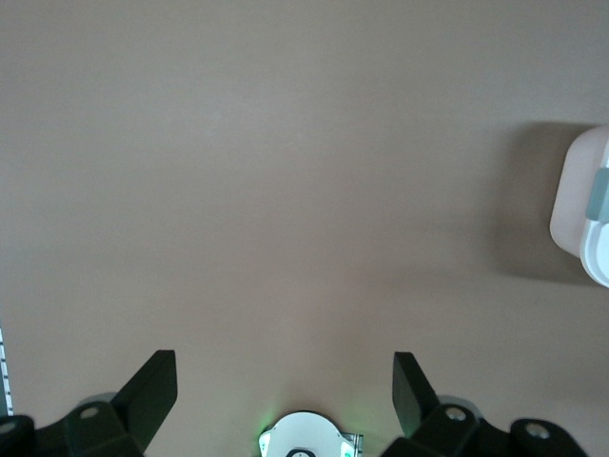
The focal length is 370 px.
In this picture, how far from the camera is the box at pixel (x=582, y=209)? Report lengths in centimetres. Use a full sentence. The range from the camera to the box at pixel (x=582, y=209) is 47.5 centimetres.
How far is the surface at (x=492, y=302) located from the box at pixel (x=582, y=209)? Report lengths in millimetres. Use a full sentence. Measured point to point, the surface at (x=492, y=302) and the box at pixel (x=582, y=209) are 221 millimetres apart.
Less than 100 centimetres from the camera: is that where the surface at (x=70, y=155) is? yes
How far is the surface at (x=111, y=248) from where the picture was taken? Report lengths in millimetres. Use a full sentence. The surface at (x=111, y=248) has a depth from the camera of 684 millimetres.
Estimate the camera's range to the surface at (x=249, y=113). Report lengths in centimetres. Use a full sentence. The estimated depth of the surface at (x=249, y=113) from the camera is 61.3 centimetres.
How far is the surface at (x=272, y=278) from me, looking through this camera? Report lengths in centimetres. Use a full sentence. From the viewpoint of this photo, the surface at (x=272, y=278) is 66.4 centimetres away.
